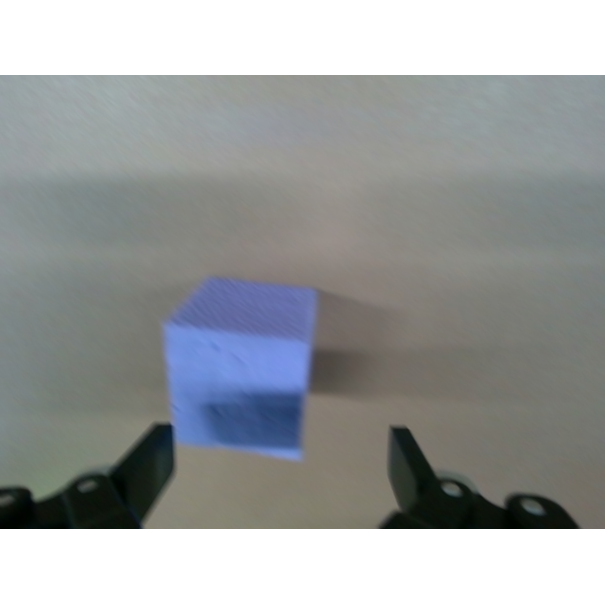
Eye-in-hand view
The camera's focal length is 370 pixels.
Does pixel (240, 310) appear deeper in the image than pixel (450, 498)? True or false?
True
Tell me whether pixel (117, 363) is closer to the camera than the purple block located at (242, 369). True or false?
False
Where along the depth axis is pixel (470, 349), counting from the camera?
20.5 centimetres
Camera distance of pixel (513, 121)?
15.9 centimetres
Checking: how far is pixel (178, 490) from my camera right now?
26.7 centimetres
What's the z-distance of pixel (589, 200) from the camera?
16.9 centimetres
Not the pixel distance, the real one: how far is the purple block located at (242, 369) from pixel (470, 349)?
13.1 centimetres
